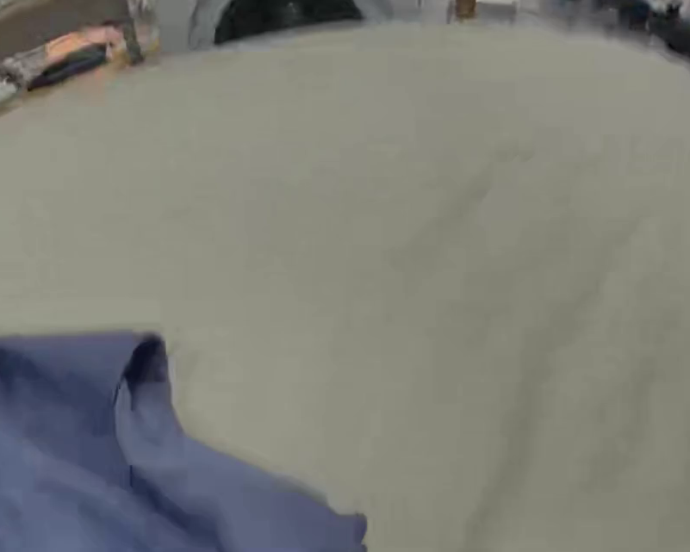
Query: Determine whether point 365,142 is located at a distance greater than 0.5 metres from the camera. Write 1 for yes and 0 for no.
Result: 0
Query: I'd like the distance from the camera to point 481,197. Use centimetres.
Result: Its depth is about 28.8 centimetres.
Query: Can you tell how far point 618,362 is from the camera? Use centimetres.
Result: Point 618,362 sits about 18.7 centimetres away.
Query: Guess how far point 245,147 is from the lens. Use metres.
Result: The depth is 0.370 metres.
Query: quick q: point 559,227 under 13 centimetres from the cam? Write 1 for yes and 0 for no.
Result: 0
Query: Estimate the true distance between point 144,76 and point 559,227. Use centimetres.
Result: They're about 62.9 centimetres apart.
